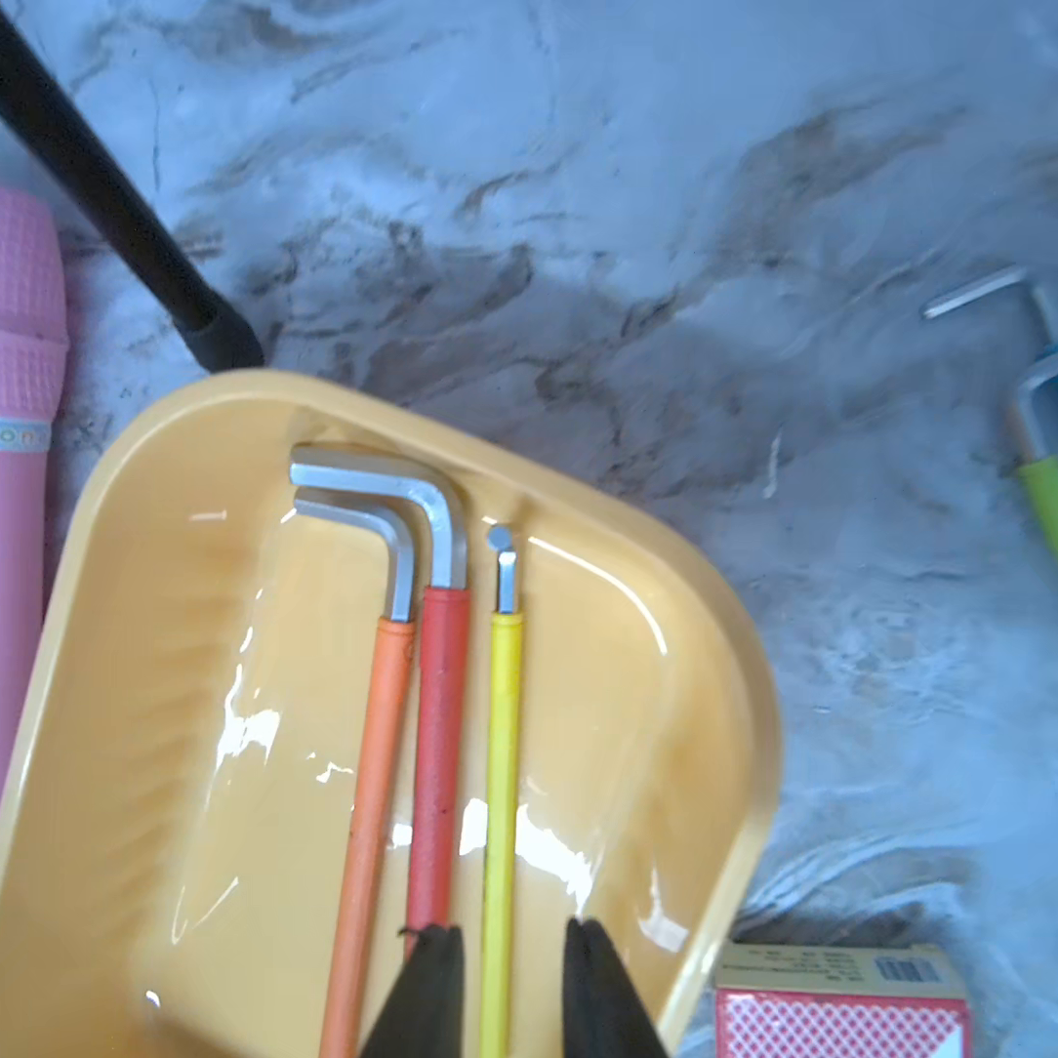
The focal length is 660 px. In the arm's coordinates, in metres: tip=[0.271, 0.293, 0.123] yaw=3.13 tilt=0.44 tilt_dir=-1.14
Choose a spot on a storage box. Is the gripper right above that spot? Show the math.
Storage box: pixel (843, 1027)
Spot straight below the gripper: (587, 738)
Gap right in the image ≈ 0.071 m
Gap up in the image ≈ -0.066 m
Image right, in the arm's axes = (cos(yaw), sin(yaw)) = (cos(3.13), sin(3.13)) = (-1.000, 0.012)
Image up, in the arm's axes = (-sin(yaw), cos(yaw)) = (-0.012, -1.000)
Move = gap right * image right + gap up * image up = 0.071 * (-1.000, 0.012) + (-0.066) * (-0.012, -1.000) = (-0.070, 0.067) m
Target = tip + move = (0.271, 0.293) + (-0.070, 0.067) = (0.201, 0.360) m
Distance to move = sqrt((-0.070)^2 + 0.067^2) = 0.097 m
Lined up (within 0.02 m)? 0.097 >= 0.02, so no
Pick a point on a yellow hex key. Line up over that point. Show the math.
Yellow hex key: pixel (505, 624)
Spot straight below the gripper: (587, 738)
Gap right in the image ≈ -0.022 m
Gap up in the image ≈ 0.033 m
Image right, in the arm's axes = (cos(yaw), sin(yaw)) = (cos(3.13), sin(3.13)) = (-1.000, 0.012)
Image up, in the arm's axes = (-sin(yaw), cos(yaw)) = (-0.012, -1.000)
Move = gap right * image right + gap up * image up = -0.022 * (-1.000, 0.012) + 0.033 * (-0.012, -1.000) = (0.022, -0.033) m
Target = tip + move = (0.271, 0.293) + (0.022, -0.033) = (0.293, 0.260) m
Distance to move = sqrt(0.022^2 + (-0.033)^2) = 0.040 m
Lined up to begin with (within 0.02 m)? 0.040 >= 0.02, so no
